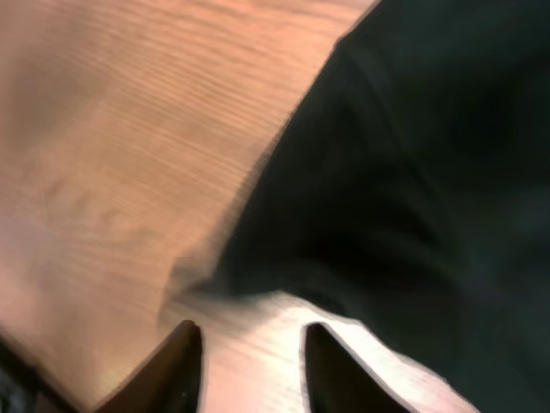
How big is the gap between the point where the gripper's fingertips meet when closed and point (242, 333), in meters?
0.161

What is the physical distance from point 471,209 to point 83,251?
0.929ft

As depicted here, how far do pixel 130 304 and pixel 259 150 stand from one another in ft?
0.559

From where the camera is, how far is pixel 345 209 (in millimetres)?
200

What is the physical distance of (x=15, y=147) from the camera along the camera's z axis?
312 mm

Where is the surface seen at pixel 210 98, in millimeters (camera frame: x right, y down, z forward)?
(-39, -65, 221)

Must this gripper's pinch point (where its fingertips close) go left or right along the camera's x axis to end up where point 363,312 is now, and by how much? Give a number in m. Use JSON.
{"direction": "right", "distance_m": 0.054}

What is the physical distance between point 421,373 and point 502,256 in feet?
0.245

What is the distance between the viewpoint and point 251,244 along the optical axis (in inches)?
9.04

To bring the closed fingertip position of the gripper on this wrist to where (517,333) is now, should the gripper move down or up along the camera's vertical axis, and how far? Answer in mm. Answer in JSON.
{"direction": "down", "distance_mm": 24}

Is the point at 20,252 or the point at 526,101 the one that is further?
the point at 20,252

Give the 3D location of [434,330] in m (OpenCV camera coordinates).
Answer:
(0.080, 0.062, 0.190)

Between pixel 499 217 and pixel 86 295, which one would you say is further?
pixel 86 295

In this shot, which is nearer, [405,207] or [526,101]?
[526,101]

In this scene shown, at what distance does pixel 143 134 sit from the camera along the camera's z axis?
0.248 meters

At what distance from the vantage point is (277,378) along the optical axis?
242mm

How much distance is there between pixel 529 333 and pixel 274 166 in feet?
0.477

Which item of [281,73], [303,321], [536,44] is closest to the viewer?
[536,44]

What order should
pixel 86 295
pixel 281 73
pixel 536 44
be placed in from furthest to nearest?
pixel 86 295 > pixel 281 73 > pixel 536 44

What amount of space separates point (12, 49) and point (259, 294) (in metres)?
0.280

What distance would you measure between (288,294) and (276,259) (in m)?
0.022

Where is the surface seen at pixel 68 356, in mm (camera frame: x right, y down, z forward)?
(-198, 143, 343)

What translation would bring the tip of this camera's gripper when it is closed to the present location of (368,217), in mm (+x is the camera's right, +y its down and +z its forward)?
(54, -29, 102)

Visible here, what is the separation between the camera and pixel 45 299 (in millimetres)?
339

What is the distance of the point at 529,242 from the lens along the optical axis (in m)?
0.168

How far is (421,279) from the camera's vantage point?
0.625 ft

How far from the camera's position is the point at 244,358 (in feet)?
0.823
